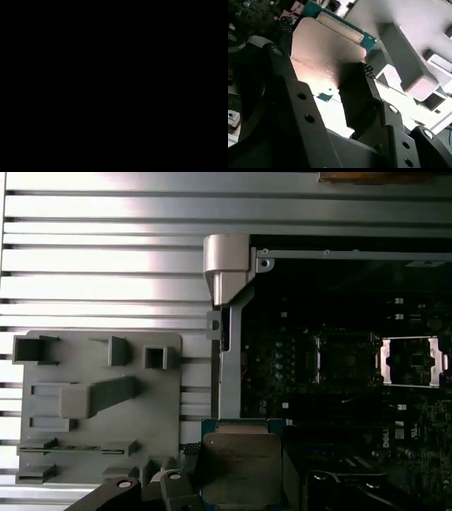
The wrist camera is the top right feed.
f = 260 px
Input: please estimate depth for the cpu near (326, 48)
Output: 14.2 cm
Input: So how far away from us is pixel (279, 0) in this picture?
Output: 33.3 cm
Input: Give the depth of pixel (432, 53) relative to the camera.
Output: 41.7 cm
